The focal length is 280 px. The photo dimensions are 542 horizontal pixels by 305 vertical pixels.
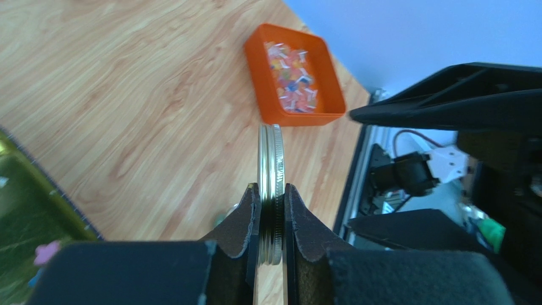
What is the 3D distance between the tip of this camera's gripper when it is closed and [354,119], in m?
0.070

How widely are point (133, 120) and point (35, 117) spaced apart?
0.102 m

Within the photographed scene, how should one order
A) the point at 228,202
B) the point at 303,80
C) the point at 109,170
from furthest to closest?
1. the point at 303,80
2. the point at 228,202
3. the point at 109,170

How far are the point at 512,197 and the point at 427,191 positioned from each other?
0.404m

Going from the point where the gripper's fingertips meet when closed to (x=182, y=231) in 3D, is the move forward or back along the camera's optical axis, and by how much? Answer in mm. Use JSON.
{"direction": "forward", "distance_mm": 220}

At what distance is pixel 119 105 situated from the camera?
36.7cm

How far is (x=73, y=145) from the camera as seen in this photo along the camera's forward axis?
324 millimetres

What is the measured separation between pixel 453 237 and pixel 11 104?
1.459ft

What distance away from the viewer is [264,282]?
41.7 cm

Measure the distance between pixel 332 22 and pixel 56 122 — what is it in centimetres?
61.2

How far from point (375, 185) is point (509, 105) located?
0.523 metres

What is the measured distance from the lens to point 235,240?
0.074 m

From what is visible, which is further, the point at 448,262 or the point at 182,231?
the point at 182,231

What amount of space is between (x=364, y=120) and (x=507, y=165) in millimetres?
84

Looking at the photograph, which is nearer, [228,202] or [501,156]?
[501,156]

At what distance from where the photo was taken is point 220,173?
427 millimetres

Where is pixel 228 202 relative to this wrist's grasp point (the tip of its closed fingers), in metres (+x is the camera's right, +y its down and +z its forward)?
(-0.071, 0.053, 0.272)

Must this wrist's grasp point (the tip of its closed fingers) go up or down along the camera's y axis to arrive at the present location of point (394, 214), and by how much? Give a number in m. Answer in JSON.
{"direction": "down", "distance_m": 0.028}

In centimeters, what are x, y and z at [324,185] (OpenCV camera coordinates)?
(10.0, 6.1, 55.5)

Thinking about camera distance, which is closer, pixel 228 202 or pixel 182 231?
pixel 182 231

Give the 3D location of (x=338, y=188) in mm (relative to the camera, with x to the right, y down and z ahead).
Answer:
(134, 71, 579)

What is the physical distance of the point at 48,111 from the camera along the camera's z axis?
0.319 metres

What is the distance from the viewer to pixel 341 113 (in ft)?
1.829

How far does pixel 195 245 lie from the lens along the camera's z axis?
0.033m

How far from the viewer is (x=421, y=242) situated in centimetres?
18.7

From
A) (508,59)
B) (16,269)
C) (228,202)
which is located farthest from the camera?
(508,59)

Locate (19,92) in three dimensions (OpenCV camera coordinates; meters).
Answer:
(-0.289, -0.070, 0.308)
